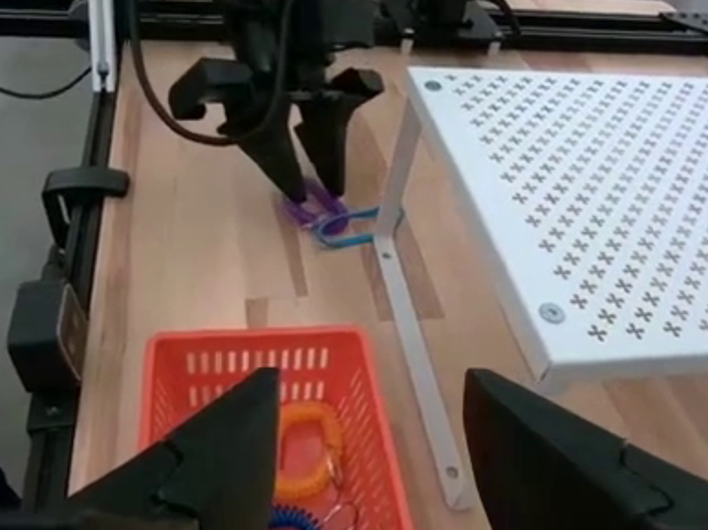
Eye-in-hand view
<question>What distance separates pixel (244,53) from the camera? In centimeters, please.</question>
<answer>It's about 42.4 cm away.</answer>
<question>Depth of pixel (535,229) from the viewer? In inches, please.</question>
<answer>It's roughly 10.5 in from the lens.</answer>
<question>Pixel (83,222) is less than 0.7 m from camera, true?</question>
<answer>yes</answer>
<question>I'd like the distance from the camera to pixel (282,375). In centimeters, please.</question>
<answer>It's 32.1 cm away.</answer>
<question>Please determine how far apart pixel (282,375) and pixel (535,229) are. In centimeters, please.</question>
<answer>Estimated: 15.0 cm.</answer>
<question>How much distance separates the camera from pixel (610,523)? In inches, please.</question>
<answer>It's 2.5 in away.</answer>
